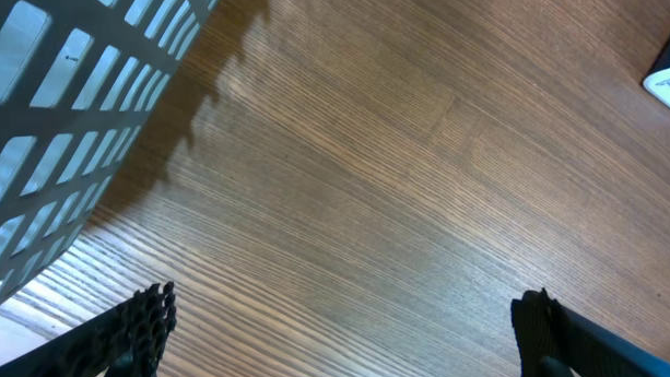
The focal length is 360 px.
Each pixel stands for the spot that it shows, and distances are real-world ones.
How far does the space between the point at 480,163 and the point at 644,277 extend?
226 mm

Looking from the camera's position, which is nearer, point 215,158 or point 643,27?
point 215,158

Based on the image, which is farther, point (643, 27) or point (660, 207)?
point (660, 207)

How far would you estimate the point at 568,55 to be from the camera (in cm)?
30.9

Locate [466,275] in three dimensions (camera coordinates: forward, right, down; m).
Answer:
(0.325, 0.121, 0.081)

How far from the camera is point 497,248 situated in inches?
12.83

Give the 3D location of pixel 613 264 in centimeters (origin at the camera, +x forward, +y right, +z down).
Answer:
(34.9, 28.1, 7.7)

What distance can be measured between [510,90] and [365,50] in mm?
134

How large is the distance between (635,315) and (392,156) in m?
0.316

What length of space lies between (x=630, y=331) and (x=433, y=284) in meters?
0.234

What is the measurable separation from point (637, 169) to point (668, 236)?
0.083 m

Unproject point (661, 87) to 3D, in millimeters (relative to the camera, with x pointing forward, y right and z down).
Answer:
(311, 294, -91)

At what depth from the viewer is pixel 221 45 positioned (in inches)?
10.48

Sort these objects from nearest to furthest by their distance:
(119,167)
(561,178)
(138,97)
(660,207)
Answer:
(138,97) < (119,167) < (561,178) < (660,207)

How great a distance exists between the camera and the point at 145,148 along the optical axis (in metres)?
0.269

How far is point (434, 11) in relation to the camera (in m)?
0.286

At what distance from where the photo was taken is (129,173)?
27.0 cm

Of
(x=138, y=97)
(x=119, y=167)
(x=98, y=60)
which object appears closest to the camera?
(x=98, y=60)

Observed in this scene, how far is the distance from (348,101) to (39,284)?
0.909ft

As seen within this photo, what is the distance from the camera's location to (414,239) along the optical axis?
0.312m

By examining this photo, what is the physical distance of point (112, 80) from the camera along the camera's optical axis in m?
0.144

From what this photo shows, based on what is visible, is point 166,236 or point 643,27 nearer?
point 166,236

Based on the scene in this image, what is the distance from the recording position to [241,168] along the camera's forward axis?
0.924 feet
